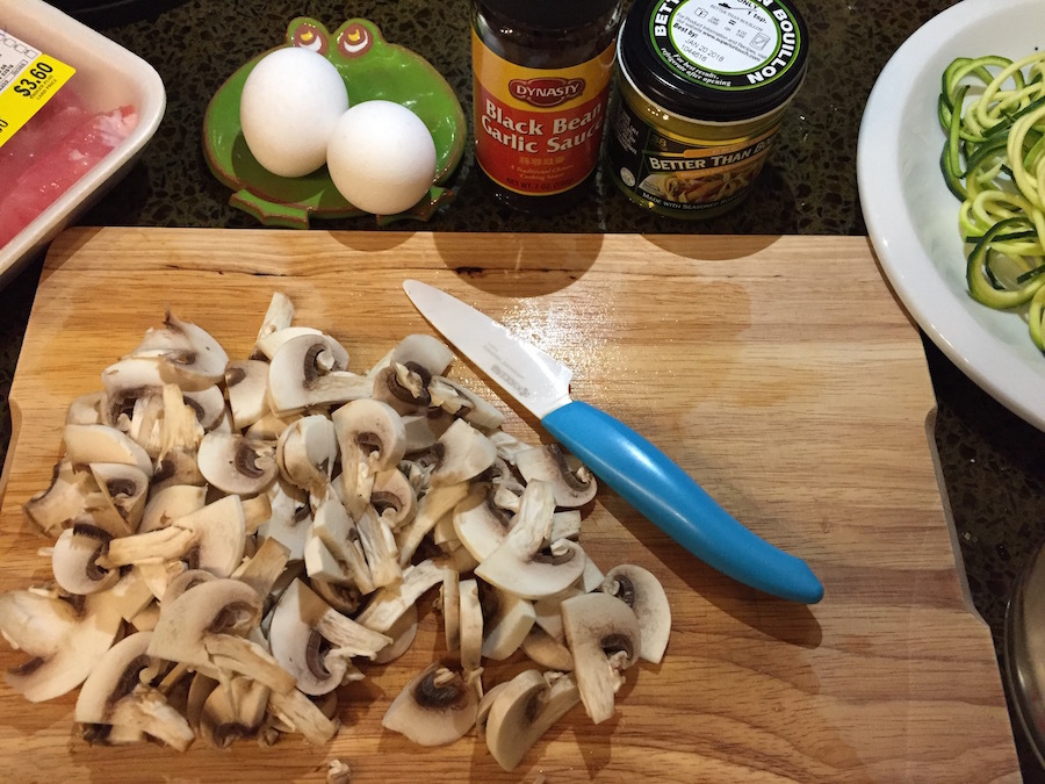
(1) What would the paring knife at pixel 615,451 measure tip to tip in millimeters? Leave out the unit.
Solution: 189
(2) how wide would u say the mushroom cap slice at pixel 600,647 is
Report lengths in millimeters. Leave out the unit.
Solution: 24
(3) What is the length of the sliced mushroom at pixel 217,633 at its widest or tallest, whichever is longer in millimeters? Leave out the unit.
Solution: 50
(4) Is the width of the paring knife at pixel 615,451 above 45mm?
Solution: Nope.
